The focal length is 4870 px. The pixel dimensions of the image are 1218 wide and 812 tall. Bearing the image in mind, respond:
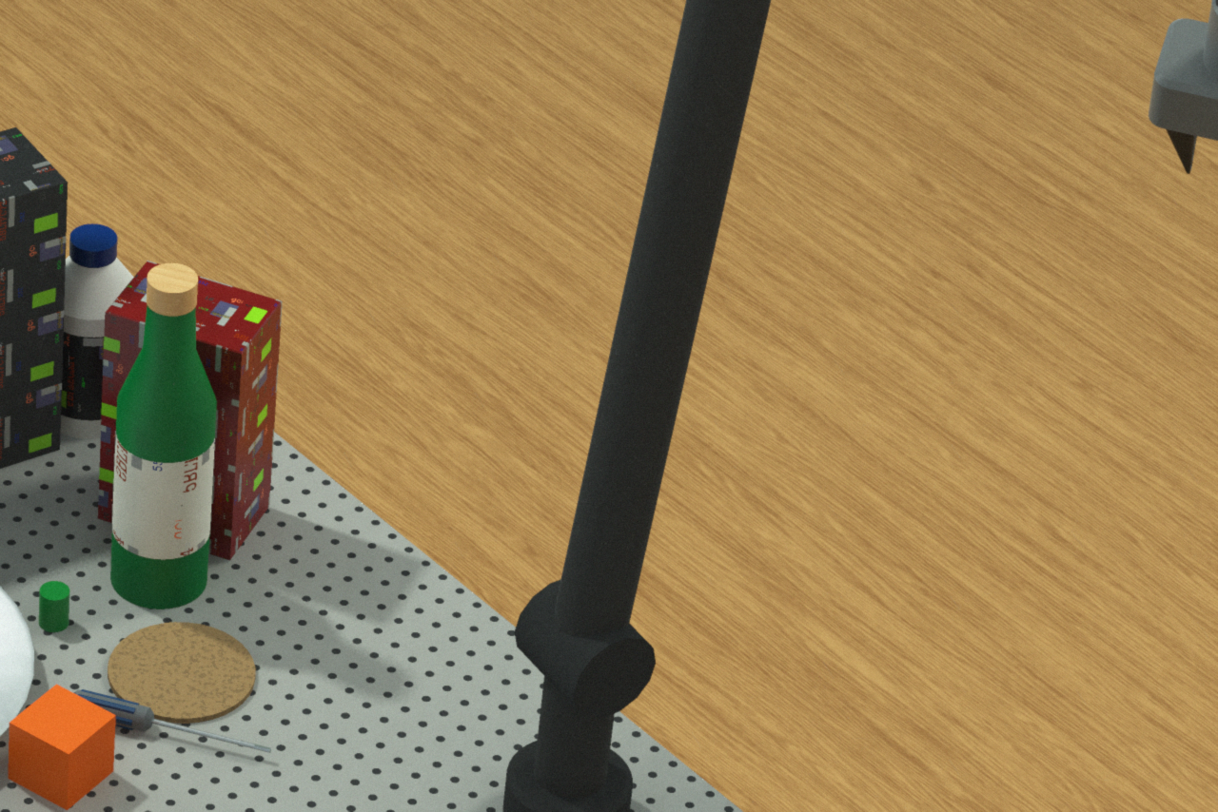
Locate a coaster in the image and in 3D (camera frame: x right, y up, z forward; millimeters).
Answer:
(182, 671), at (-258, -161, 2948)

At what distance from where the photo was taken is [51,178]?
2987mm

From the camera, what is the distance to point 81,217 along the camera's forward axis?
4.82m

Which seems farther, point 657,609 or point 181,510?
point 657,609

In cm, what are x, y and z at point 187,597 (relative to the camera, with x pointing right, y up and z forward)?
(-25.9, -11.8, 300.2)

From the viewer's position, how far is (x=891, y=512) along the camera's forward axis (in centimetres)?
456.1

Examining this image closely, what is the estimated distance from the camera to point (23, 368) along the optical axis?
10.020 feet

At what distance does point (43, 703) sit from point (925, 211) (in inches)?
88.02

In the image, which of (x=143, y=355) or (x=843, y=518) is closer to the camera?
(x=143, y=355)

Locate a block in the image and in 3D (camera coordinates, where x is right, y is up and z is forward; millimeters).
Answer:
[61,746], at (-317, -198, 2825)

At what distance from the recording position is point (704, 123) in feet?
8.47

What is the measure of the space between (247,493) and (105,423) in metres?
0.10

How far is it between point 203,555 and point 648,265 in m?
0.48

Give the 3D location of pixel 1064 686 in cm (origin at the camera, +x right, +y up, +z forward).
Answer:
(41.0, -25.2, 438.4)

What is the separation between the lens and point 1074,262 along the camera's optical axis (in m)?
4.91

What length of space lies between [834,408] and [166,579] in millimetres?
1768

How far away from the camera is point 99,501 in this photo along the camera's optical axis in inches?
120.19

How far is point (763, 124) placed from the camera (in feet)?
16.60

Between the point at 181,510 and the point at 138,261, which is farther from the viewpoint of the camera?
the point at 138,261
